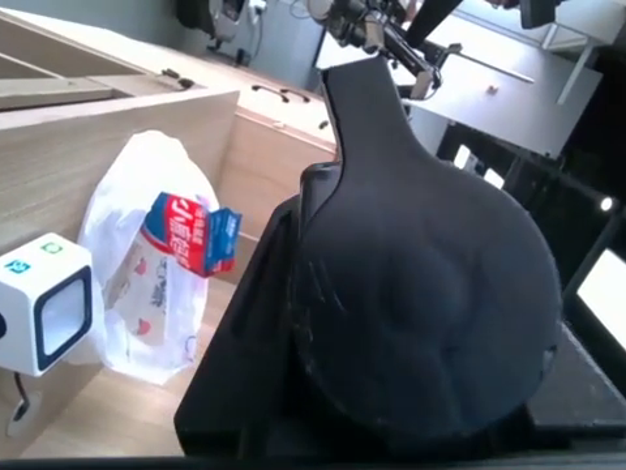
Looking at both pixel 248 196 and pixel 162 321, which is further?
pixel 248 196

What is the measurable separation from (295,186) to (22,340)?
0.68 metres

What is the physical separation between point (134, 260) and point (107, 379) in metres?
0.22

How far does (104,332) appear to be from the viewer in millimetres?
600

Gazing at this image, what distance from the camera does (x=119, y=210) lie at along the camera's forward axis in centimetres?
51.5

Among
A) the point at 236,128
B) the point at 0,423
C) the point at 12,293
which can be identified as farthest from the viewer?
the point at 236,128

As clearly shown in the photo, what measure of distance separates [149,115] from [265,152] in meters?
0.43

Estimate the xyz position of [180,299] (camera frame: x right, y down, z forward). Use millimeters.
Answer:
(-203, 99, 666)

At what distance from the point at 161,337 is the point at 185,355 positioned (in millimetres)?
47

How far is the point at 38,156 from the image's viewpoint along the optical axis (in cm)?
42.3

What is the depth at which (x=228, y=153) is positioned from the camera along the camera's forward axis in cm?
101.8

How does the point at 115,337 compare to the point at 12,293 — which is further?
the point at 115,337

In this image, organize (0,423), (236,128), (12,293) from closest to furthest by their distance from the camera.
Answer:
(12,293) < (0,423) < (236,128)

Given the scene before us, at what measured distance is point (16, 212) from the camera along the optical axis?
0.42 metres

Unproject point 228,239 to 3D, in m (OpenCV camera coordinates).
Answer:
(-0.119, 0.006, 0.613)

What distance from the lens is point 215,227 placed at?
1.945 ft

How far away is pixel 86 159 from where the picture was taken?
0.50 metres

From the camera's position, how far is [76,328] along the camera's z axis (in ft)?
1.58

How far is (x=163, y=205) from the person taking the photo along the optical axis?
582mm

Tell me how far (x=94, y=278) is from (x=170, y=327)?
0.16 metres

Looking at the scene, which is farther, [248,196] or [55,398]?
[248,196]

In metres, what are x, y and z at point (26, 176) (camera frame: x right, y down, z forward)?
(-0.274, -0.056, 0.419)

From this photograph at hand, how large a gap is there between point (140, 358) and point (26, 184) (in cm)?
31.8
